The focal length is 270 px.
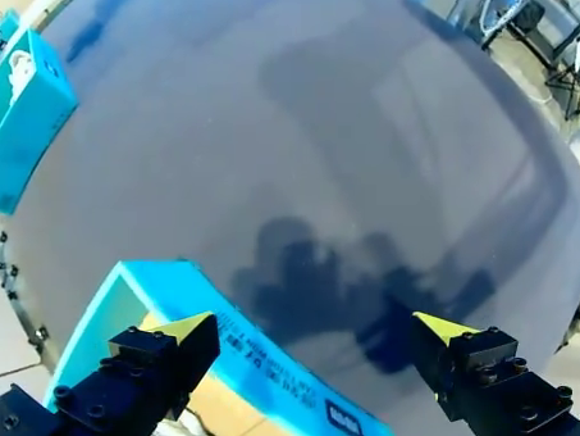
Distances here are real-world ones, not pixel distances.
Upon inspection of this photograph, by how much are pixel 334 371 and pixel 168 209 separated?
0.301 metres

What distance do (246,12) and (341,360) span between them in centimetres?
58.2

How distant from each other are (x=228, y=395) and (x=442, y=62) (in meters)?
0.615

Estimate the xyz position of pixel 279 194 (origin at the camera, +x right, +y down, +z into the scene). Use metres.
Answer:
(-0.013, -0.029, 0.336)

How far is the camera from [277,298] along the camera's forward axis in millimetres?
318

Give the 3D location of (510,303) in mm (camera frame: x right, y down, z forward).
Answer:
(332, 134, 297)

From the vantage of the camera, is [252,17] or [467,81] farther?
[252,17]

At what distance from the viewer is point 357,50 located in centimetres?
36.5

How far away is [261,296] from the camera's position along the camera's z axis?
1.046 feet

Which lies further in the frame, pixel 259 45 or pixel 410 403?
pixel 259 45

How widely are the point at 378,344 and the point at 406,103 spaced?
1.114 feet

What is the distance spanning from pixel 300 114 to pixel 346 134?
6.8 cm

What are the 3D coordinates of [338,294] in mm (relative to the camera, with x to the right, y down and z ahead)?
(58, 93, 315)

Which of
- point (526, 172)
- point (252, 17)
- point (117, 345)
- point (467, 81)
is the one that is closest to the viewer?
point (117, 345)

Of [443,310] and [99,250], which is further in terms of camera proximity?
[99,250]

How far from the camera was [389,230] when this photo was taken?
32.3cm

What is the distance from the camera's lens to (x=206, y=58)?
37.5cm

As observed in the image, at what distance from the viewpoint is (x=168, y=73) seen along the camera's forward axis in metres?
0.375

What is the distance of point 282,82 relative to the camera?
1.181 feet

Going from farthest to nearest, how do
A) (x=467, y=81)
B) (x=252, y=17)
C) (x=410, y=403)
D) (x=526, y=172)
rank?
(x=252, y=17), (x=467, y=81), (x=526, y=172), (x=410, y=403)

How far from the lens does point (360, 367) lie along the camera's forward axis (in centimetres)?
30.0

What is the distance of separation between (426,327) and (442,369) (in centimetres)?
2.0

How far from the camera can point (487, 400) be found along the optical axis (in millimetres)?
43
